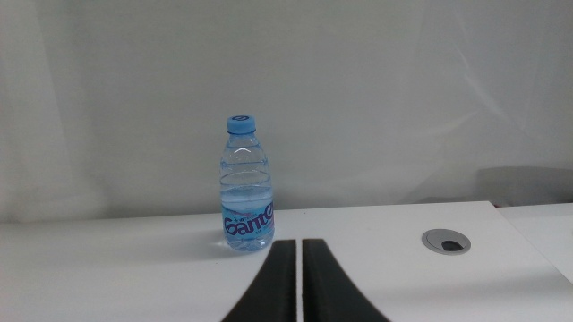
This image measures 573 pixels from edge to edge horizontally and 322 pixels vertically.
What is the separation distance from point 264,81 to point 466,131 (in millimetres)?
317

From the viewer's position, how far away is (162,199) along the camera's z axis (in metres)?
0.623

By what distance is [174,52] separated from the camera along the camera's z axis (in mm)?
545

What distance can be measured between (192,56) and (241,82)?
74 mm

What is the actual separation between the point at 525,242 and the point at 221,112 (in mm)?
431

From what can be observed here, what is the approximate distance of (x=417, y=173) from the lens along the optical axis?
2.099 feet

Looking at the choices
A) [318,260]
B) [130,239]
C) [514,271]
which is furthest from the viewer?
[130,239]

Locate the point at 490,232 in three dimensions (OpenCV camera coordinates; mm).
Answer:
(274, 90, 532)

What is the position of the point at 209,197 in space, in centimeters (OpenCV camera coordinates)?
(-11.1, 5.2, 62.7)

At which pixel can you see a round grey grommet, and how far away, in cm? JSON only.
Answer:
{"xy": [445, 241], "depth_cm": 51.0}

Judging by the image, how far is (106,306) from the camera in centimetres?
42.3

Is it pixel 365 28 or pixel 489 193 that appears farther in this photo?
pixel 489 193

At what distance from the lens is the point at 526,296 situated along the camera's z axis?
41.2 cm

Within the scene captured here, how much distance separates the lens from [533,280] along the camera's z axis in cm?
43.4

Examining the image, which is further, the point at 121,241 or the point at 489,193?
the point at 489,193

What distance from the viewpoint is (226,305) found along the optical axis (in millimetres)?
417

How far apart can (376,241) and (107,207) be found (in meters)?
0.401

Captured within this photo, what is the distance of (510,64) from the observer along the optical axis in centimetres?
58.5
